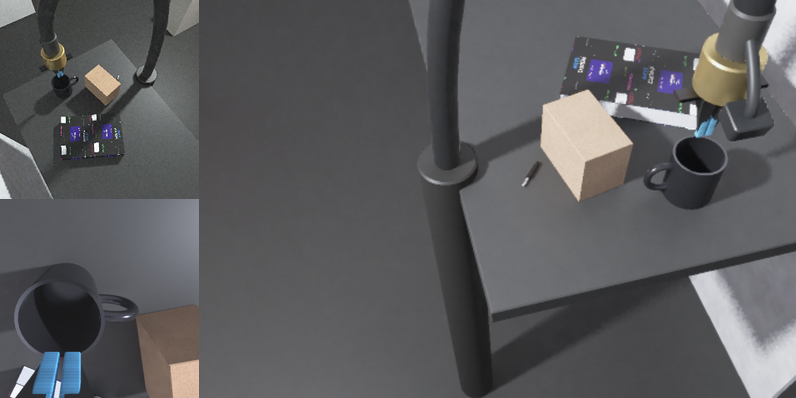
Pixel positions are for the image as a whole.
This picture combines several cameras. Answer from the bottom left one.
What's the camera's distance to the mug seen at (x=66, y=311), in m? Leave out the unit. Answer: 0.213
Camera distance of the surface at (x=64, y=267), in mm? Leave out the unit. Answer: 166
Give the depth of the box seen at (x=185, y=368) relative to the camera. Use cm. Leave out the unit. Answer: 14.8
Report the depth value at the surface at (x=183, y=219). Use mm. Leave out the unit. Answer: 194
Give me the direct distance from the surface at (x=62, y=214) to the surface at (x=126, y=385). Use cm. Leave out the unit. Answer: 24.5
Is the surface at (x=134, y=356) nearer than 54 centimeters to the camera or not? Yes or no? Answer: yes
